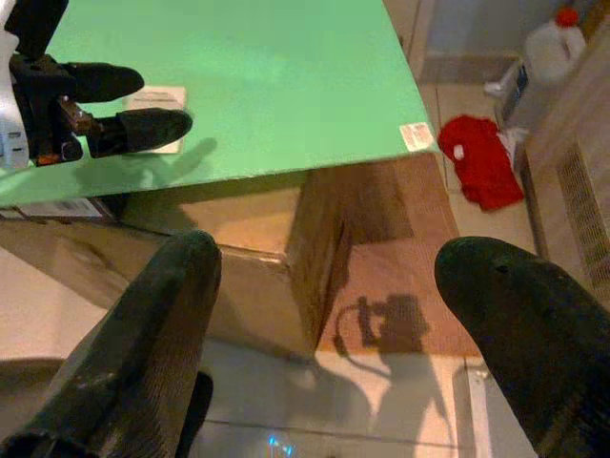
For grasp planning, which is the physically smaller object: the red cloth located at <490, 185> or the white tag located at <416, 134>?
the white tag
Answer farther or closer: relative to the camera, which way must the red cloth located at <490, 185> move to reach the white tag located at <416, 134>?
closer
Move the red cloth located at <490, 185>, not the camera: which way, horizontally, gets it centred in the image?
left
